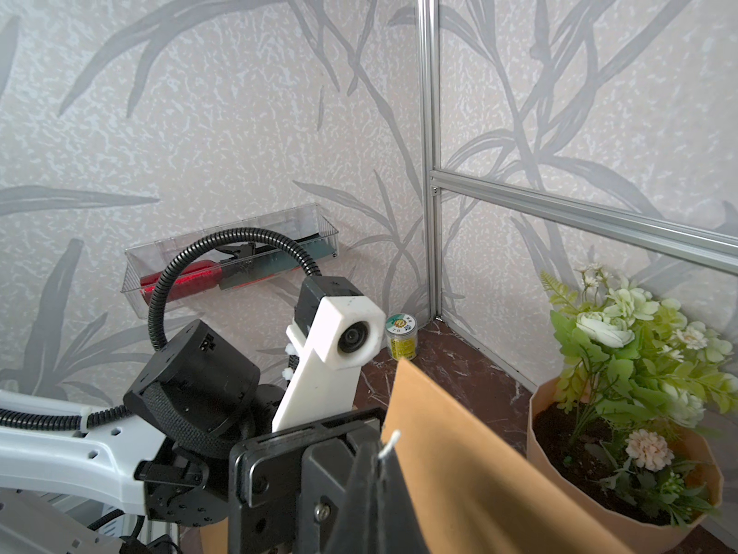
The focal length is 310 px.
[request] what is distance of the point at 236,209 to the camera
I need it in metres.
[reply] 0.609 metres
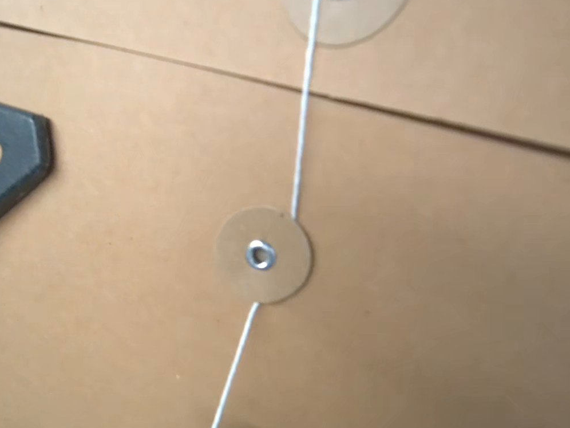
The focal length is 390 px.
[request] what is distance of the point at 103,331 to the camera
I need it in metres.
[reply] 0.109 metres
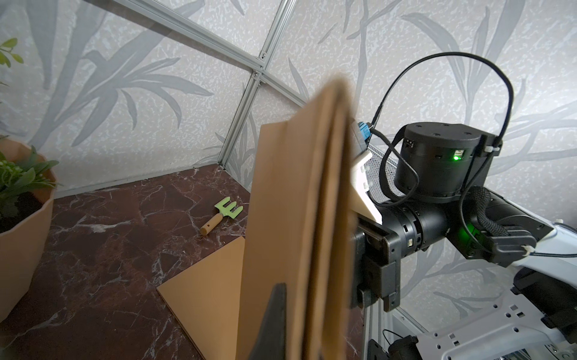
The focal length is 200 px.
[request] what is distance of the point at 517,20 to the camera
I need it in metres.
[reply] 0.474 metres
